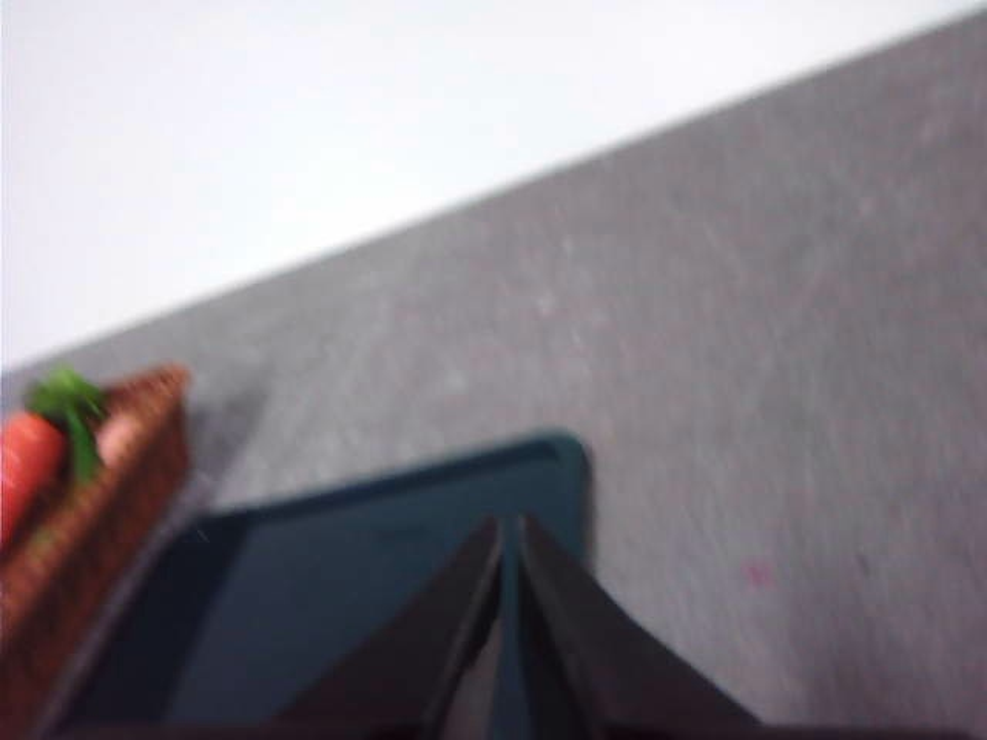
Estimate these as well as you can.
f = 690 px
Q: What's the forward offset of the black tray at (309,595) from the fingertips along the tool axis? I need it in millimetres. Digits only.
A: 172
Q: From the wrist camera view, is the black tray at (309,595) on the gripper's left side?
A: Yes
Q: Q: Based on the wrist camera image, which vertical direction must the end effector shift to point directly at the black tray at (309,595)?
A: down
